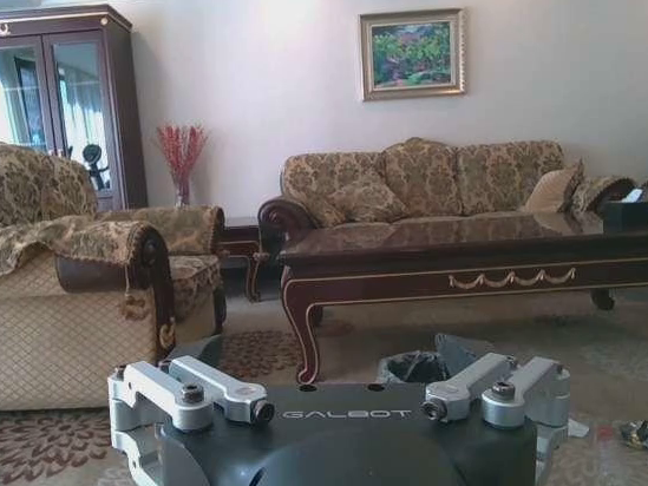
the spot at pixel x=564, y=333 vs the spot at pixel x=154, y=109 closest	spot at pixel x=564, y=333
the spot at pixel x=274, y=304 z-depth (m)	2.88
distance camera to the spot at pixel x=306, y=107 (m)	3.65
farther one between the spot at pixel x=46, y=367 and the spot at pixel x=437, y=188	spot at pixel x=437, y=188
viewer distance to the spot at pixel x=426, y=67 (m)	3.61
